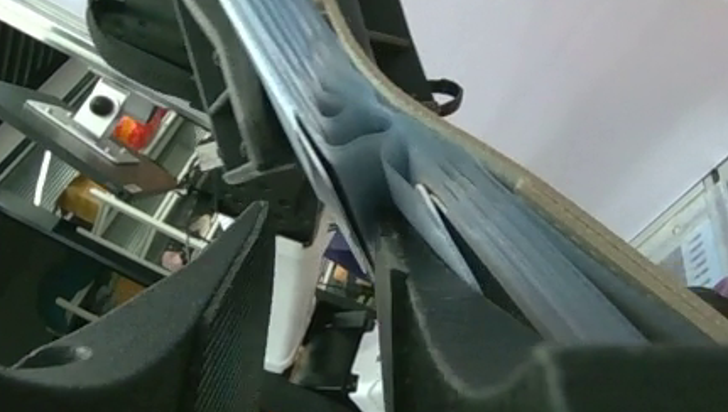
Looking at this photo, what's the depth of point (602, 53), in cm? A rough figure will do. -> Around 65 centimeters.
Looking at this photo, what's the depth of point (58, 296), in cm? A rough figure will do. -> I'd estimate 441 centimeters.
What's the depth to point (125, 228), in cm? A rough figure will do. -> 435 centimeters from the camera.
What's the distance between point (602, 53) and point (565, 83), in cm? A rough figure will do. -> ~5 centimeters
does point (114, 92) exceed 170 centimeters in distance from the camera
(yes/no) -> No
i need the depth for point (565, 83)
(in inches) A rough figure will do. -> Around 27 inches.
